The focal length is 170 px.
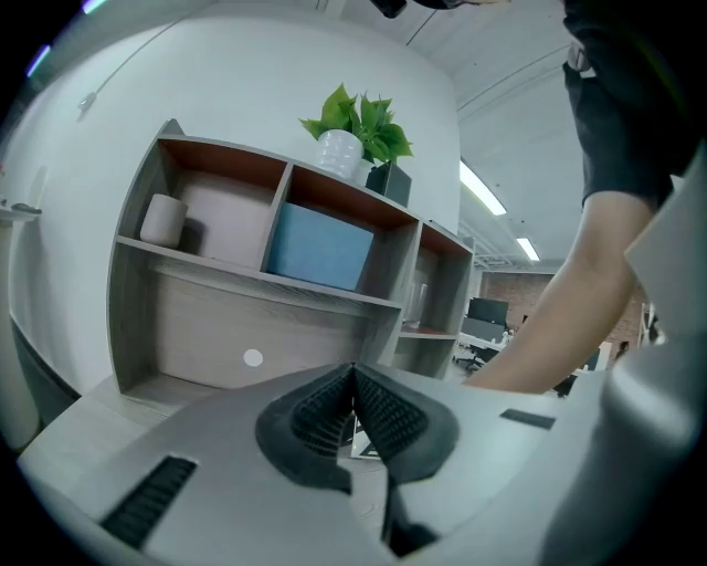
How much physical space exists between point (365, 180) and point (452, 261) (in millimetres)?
394

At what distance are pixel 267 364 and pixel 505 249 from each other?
512.4cm

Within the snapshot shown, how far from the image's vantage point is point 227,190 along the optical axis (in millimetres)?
322

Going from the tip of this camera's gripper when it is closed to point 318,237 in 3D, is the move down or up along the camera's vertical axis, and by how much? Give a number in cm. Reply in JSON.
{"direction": "up", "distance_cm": 14.9}

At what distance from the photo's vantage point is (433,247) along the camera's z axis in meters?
0.505

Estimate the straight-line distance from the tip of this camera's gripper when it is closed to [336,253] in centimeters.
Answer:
28.6

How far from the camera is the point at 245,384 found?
0.365 m

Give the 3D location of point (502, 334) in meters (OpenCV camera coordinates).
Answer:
(1.976, 0.686, 1.689)

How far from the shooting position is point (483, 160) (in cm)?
142.4

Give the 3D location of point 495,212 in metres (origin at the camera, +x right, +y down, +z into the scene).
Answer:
(1.936, -0.934, 1.728)

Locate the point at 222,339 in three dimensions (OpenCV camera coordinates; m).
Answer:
(-0.321, 0.144, 0.343)

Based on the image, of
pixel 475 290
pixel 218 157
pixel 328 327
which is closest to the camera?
pixel 218 157

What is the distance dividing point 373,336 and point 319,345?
15.0 centimetres

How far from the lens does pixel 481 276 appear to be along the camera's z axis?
14.923 feet

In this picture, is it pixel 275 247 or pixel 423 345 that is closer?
pixel 275 247

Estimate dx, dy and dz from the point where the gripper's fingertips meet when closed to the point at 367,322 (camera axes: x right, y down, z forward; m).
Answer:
(0.039, 0.065, 0.371)

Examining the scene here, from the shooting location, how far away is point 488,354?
2.161 metres

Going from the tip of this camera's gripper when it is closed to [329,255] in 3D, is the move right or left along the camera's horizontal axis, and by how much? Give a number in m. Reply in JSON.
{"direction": "left", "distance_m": 0.056}

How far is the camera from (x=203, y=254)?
0.318 meters

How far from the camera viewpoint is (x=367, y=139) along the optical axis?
307 mm

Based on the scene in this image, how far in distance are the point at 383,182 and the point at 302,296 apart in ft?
1.097

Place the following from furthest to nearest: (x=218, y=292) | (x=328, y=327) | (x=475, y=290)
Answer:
(x=475, y=290) → (x=328, y=327) → (x=218, y=292)

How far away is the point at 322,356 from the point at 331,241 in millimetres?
311

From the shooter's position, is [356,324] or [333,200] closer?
[333,200]

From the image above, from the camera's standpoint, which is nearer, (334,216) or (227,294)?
(227,294)

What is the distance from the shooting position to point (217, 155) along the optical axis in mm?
229

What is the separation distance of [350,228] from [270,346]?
13.98 inches
